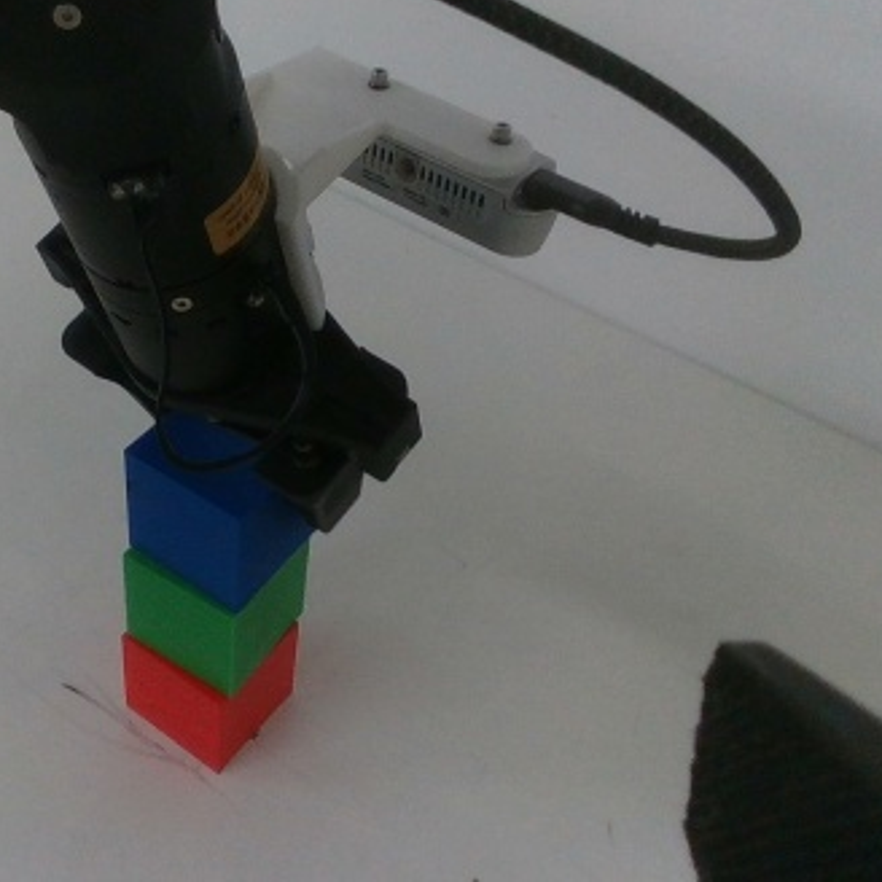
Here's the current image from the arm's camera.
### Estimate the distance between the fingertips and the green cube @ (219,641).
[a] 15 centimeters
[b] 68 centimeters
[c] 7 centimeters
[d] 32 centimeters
[d] 32 centimeters

